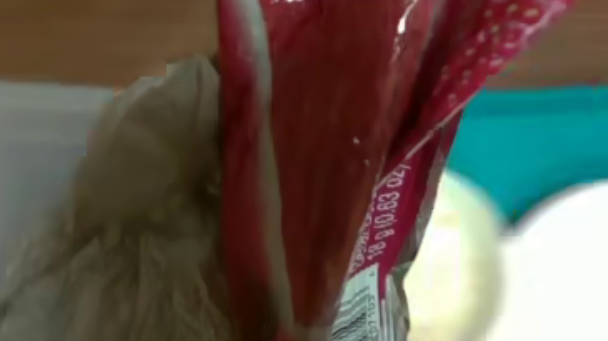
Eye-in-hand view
crumpled red-and-white wrapper (x, y) = <313, 80>
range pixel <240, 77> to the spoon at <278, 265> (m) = spoon not found
pixel <39, 320> to pixel <15, 54> dist (m) = 0.171
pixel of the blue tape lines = no blue tape lines visible
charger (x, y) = no charger visible
